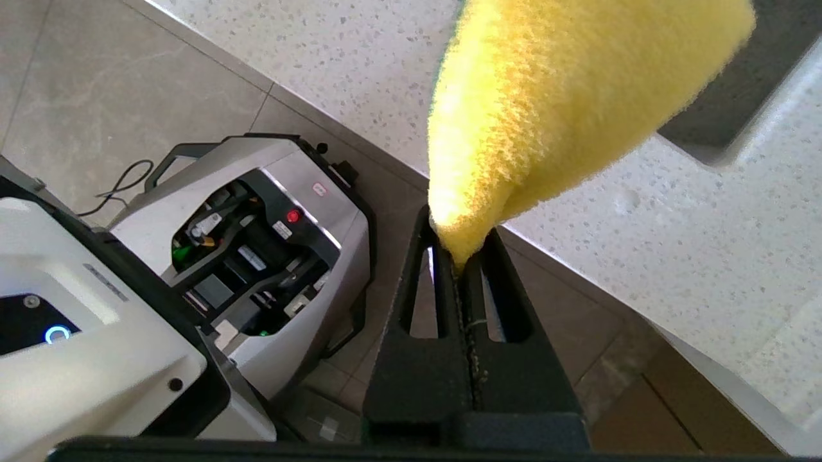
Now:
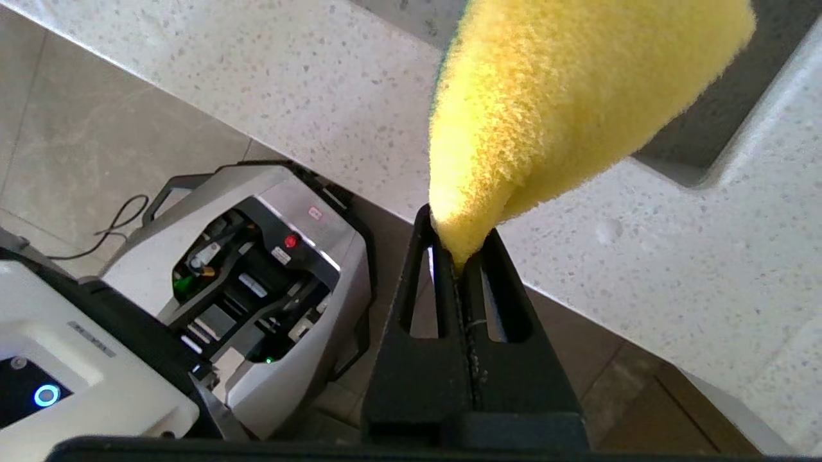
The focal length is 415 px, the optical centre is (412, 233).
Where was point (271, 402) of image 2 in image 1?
[264, 375]
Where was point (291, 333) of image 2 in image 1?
[287, 309]
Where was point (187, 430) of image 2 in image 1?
[194, 380]
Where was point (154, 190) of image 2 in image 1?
[157, 157]
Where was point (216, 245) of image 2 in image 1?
[217, 216]
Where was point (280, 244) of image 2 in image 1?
[282, 219]
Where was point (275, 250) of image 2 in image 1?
[276, 224]
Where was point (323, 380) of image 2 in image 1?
[316, 357]
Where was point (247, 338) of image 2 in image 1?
[242, 312]
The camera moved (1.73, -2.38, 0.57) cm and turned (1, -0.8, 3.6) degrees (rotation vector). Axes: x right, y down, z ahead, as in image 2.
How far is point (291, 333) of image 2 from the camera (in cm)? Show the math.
In image 1: (287, 309)
Lens distortion: small
Without the rotation = (287, 309) rotated by (-1, 0.8, -3.6) degrees = (298, 324)
Parallax in y = 324 - 333 = -9 px, too small to triangulate
Depth by eye ≈ 113.5 cm
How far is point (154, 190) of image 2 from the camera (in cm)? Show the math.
In image 1: (157, 157)
Lens distortion: small
Without the rotation = (157, 157) rotated by (-1, 0.8, -3.6) degrees = (162, 181)
Parallax in y = 181 - 190 = -9 px, too small to triangulate
Depth by eye ≈ 126.7 cm
